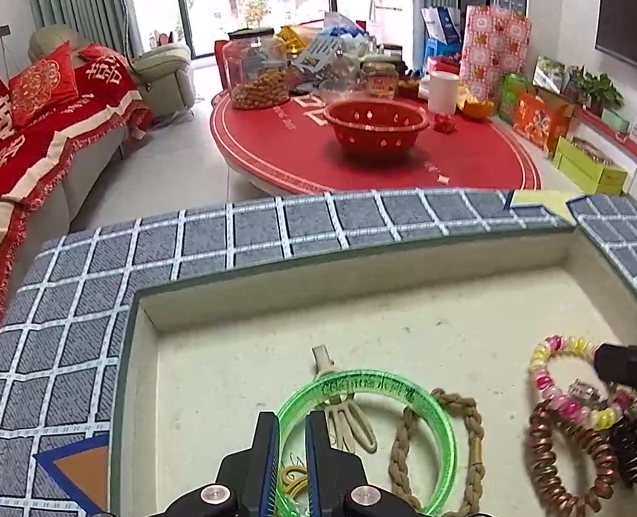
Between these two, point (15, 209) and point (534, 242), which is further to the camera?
point (15, 209)

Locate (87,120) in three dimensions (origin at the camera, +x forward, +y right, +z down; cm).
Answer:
(124.6, -91.8, -61.9)

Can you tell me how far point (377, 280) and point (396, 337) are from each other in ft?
0.116

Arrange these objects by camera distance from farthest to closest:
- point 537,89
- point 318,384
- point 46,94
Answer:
1. point 537,89
2. point 46,94
3. point 318,384

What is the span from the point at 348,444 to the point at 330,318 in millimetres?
75

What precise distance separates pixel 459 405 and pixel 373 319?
68mm

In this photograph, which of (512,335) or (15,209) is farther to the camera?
(15,209)

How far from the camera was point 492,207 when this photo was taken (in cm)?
30.0

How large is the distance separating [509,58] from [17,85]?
2842mm

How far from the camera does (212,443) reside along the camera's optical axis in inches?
5.79

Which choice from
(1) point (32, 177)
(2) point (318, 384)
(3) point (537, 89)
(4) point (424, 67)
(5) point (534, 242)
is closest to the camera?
(2) point (318, 384)

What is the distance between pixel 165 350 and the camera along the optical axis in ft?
0.615

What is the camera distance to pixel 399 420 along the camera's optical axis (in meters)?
0.153

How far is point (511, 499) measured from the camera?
4.71 inches

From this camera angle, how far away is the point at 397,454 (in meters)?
0.136

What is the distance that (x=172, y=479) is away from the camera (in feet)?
0.436

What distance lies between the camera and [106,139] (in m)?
1.462

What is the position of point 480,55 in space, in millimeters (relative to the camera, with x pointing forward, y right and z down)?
(1976, 1031, -1345)

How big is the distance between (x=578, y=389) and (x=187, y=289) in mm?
210

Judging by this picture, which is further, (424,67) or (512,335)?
(424,67)

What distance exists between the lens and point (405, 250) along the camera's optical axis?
20.3cm

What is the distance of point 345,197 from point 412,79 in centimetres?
89.3

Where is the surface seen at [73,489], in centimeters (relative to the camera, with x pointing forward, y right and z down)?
(12.5, -12.0, 10.7)
